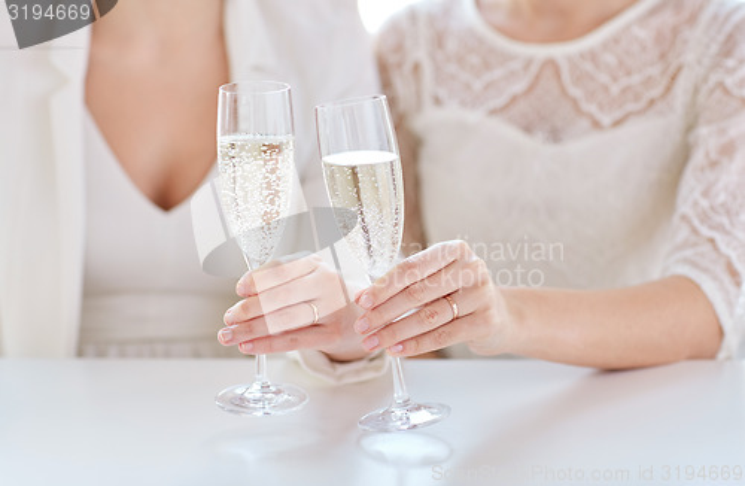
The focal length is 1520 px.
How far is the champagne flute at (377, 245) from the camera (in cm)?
99.7
